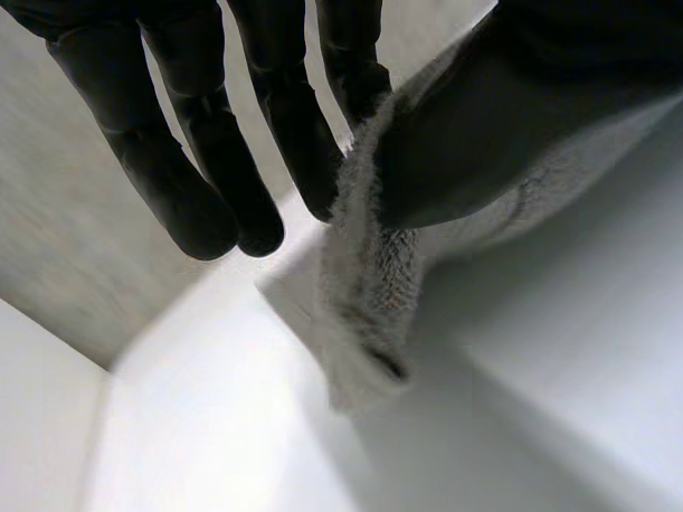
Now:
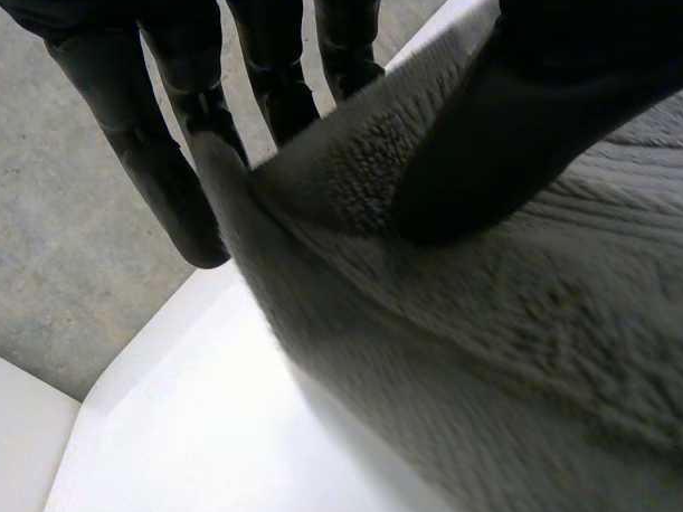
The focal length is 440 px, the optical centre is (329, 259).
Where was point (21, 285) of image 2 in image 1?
[67, 278]
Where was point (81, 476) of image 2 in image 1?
[122, 417]
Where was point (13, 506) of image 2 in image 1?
[76, 434]
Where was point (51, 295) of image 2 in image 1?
[89, 287]
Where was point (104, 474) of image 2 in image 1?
[143, 413]
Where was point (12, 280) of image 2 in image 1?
[61, 274]
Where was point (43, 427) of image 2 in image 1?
[84, 385]
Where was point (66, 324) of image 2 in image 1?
[98, 310]
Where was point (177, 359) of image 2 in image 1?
[191, 340]
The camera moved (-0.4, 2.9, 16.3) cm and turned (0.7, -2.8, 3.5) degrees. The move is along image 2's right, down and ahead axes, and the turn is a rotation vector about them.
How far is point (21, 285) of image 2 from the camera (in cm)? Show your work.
Match in image 1: (67, 278)
Lens distortion: small
Corrected for the turn = (67, 278) rotated by (-0.7, 2.8, -3.5) degrees = (97, 298)
Parallax in x = 97 - 21 = 76 px
Pixels from centre = 97 - 329 = -232 px
Depth = (focal length * move right - pixels from centre * move ahead) / parallax = (440 * (-0.4) - (-232) * 16.3) / 76 = (-176 - (-3781.6)) / 76 = 3605.6 / 76 = 47.4 cm
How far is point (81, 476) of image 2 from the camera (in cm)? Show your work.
Match in image 1: (122, 417)
Lens distortion: small
Corrected for the turn = (122, 417) rotated by (-0.7, 2.8, -3.5) degrees = (157, 431)
Parallax in x = 157 - 81 = 76 px
Pixels from centre = 157 - 329 = -172 px
Depth = (focal length * move right - pixels from centre * move ahead) / parallax = (440 * (-0.4) - (-172) * 16.3) / 76 = (-176 - (-2803.6)) / 76 = 2627.6 / 76 = 34.6 cm
